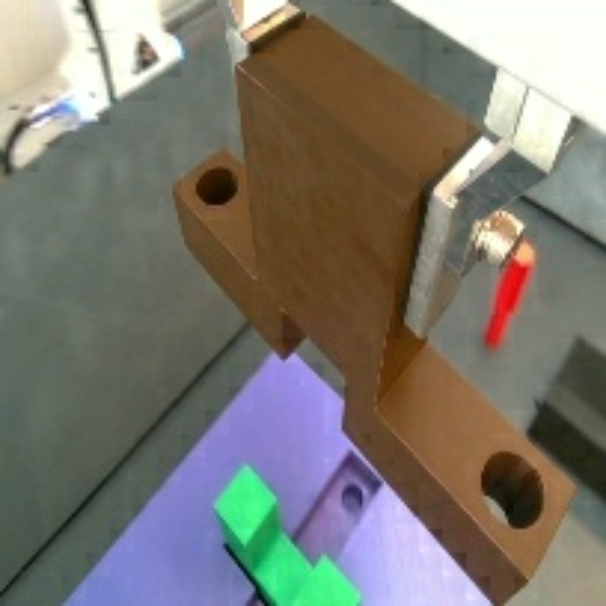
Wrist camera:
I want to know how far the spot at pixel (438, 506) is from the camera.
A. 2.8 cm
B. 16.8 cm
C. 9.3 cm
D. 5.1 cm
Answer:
B
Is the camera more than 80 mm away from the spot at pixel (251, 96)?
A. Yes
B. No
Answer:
A
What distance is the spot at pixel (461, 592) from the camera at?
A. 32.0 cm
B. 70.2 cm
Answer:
A
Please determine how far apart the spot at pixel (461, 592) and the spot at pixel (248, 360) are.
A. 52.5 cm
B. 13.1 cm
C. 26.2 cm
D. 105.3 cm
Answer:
C
